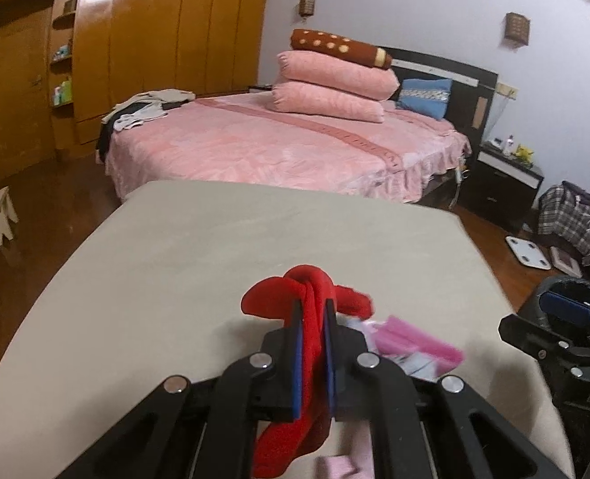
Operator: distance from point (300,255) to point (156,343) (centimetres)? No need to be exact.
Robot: 19 centimetres
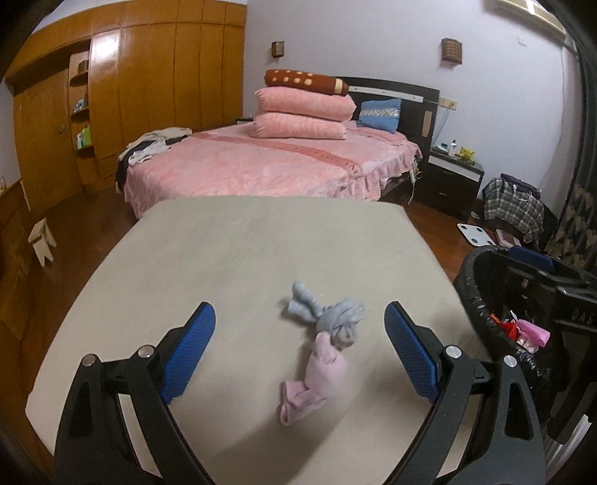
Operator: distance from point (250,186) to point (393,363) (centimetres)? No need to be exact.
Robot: 61 centimetres
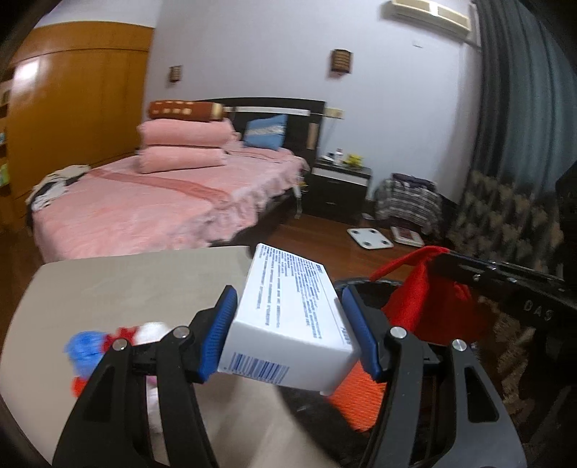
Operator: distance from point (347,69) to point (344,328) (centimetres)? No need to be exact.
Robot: 224 centimetres
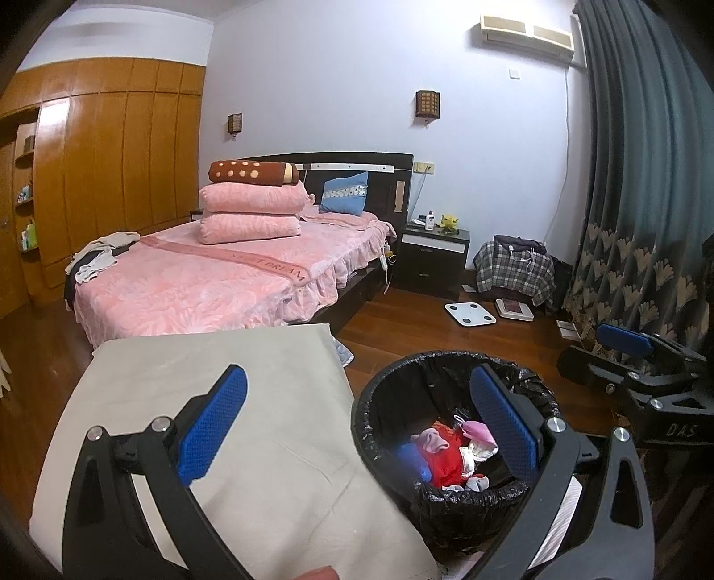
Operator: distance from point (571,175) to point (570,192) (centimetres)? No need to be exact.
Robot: 15 centimetres
